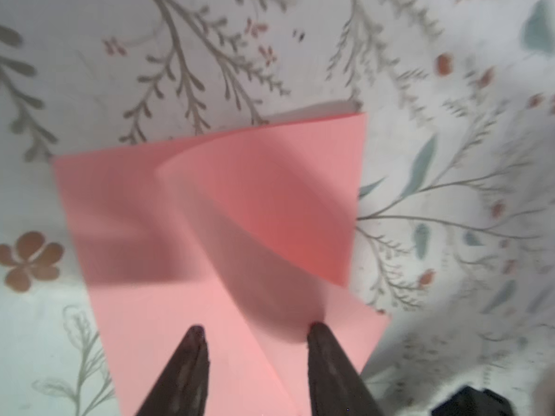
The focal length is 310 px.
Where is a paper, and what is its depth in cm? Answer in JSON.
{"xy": [211, 225], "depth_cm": 10.3}
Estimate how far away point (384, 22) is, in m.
0.10
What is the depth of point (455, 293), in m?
0.18
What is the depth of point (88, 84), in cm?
7.7
